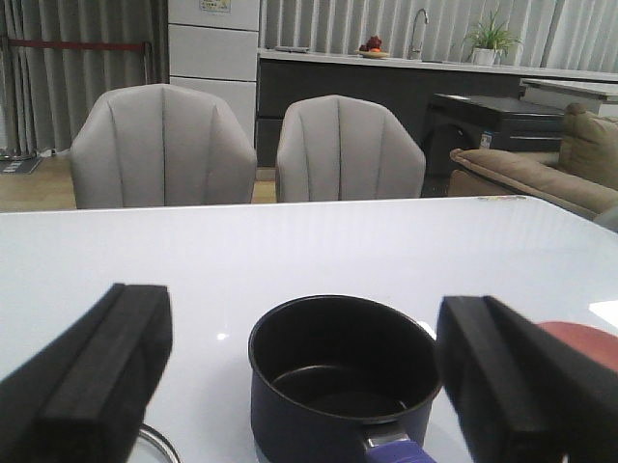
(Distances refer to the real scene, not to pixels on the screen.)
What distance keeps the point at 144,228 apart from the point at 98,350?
78.3 centimetres

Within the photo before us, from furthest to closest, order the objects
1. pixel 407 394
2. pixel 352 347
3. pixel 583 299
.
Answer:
1. pixel 583 299
2. pixel 352 347
3. pixel 407 394

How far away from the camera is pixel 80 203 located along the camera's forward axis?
3.945 ft

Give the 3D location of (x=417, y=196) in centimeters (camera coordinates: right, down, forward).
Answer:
(32.3, -4.1, 142.0)

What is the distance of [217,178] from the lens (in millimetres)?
1334

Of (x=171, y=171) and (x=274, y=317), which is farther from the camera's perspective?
(x=171, y=171)

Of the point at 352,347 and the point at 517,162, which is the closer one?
the point at 352,347

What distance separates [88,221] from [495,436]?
2.818 feet

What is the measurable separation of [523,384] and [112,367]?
0.07 metres

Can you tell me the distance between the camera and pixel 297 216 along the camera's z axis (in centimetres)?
93.1

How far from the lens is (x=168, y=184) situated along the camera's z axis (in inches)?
53.32

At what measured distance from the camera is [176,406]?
0.45m

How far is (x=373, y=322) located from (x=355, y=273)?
9.77 inches

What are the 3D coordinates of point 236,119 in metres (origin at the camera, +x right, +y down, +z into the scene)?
(-0.211, -0.260, 1.355)

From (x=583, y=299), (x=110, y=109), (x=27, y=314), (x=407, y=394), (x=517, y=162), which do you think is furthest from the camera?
(x=517, y=162)

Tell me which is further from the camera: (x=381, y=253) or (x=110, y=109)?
(x=110, y=109)

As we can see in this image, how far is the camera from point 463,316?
0.09 m

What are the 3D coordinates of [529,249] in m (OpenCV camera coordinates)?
(0.403, 0.072, 0.874)

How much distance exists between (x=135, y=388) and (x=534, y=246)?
92.0cm

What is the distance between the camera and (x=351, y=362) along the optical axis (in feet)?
1.65

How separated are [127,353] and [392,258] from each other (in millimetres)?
730

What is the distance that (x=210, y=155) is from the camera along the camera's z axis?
133.2 cm

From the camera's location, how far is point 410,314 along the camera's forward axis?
63.1cm
